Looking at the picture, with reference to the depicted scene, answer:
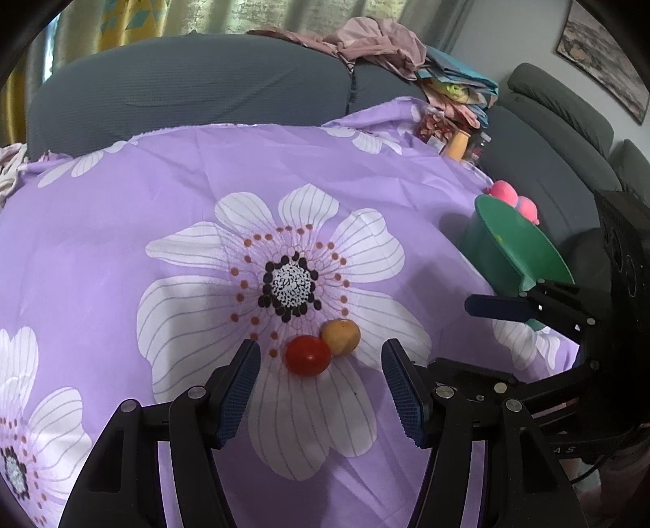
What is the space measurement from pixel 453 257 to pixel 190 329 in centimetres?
24.8

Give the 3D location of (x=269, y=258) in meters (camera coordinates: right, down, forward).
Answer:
(-0.040, -0.015, 0.179)

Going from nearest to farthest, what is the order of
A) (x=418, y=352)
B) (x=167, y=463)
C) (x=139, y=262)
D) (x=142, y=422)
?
(x=142, y=422) < (x=167, y=463) < (x=139, y=262) < (x=418, y=352)

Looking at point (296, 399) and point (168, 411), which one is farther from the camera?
point (296, 399)

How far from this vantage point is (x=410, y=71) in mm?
480

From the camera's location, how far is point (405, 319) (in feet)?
0.671

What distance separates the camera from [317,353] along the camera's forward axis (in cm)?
15.1

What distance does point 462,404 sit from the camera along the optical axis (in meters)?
0.067

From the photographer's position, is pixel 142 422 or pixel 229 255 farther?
pixel 229 255

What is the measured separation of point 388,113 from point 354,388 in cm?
61.9

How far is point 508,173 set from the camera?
612 mm

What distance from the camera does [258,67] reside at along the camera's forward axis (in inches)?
13.94

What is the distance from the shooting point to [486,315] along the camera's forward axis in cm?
16.1

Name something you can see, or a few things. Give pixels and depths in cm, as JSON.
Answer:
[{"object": "green bowl", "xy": [512, 247], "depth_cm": 32.5}, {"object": "red tomato", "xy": [308, 355], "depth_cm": 14.7}, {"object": "purple flowered cloth", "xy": [163, 195], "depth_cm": 20.8}, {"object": "yellow-orange fruit", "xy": [340, 337], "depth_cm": 16.1}, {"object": "grey sofa", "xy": [195, 85], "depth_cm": 31.6}]

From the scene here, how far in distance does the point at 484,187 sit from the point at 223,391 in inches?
32.04

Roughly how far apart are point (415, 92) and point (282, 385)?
0.787m

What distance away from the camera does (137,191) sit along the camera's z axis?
0.674 feet

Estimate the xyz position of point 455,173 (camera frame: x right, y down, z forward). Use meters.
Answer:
(0.364, -0.291, 0.581)
